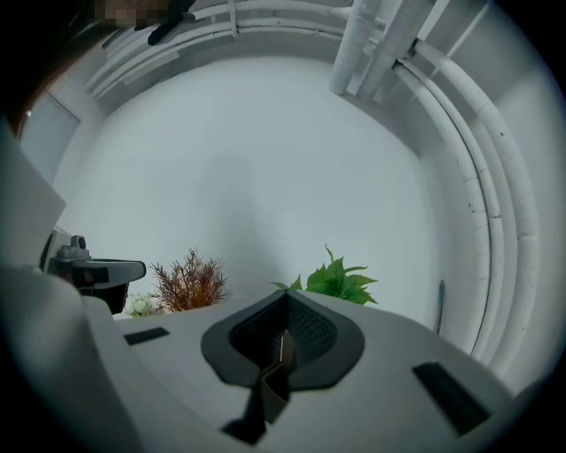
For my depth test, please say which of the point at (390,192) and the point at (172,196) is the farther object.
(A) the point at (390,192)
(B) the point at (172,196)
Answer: (A) the point at (390,192)
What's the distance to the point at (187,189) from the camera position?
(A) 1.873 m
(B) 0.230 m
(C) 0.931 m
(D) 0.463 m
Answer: (D) 0.463 m
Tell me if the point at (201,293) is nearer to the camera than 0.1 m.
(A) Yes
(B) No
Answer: (B) No
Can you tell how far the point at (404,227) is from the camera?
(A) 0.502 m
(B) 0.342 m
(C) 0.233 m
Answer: (A) 0.502 m
